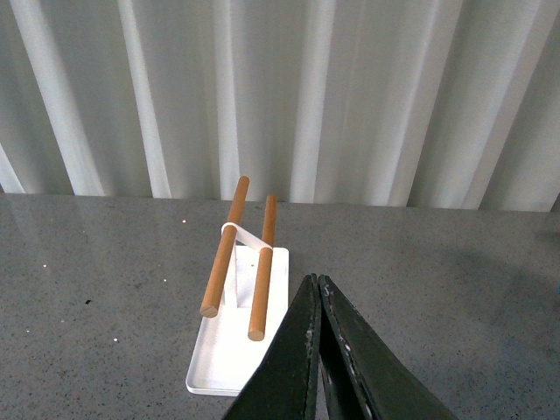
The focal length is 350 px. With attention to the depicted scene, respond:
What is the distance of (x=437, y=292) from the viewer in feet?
1.68

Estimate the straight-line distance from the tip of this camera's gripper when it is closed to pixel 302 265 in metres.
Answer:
0.45

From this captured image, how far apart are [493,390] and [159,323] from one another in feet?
1.31

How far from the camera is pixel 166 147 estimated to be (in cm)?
64.0

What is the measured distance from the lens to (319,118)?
0.61 m

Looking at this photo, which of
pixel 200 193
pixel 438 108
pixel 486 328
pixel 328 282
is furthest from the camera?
pixel 200 193

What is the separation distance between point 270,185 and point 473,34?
0.44 meters

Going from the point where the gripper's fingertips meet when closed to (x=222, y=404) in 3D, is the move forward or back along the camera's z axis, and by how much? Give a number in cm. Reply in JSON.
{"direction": "forward", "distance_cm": 25.4}

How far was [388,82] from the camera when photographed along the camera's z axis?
0.60 m

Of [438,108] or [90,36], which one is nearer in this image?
[90,36]

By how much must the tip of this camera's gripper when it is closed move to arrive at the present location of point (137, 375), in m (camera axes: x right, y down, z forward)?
(-0.165, 0.154, 0.277)

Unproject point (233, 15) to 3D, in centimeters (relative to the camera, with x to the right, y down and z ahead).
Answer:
(-6.9, -29.5, 51.1)

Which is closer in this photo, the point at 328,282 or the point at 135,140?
the point at 328,282

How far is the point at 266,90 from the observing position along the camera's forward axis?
60.2cm

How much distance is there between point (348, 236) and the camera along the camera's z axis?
0.62 metres

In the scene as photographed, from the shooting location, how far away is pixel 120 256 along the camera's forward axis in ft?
1.80

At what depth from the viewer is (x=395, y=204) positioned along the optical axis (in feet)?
2.38

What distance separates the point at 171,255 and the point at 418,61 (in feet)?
1.65

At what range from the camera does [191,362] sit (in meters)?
0.38

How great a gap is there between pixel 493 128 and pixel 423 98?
14.8cm

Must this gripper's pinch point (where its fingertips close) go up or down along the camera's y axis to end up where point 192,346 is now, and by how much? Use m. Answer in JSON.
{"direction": "down", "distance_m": 0.135}

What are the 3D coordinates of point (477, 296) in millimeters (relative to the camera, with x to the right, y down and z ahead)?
(291, 119, 511)

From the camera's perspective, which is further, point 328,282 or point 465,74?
point 465,74

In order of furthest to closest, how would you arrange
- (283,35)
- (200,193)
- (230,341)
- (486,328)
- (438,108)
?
(200,193) > (438,108) > (283,35) > (486,328) > (230,341)

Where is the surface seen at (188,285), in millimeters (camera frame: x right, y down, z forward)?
(-131, 101, 501)

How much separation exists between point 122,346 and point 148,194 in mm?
394

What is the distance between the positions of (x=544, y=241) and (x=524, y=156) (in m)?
0.17
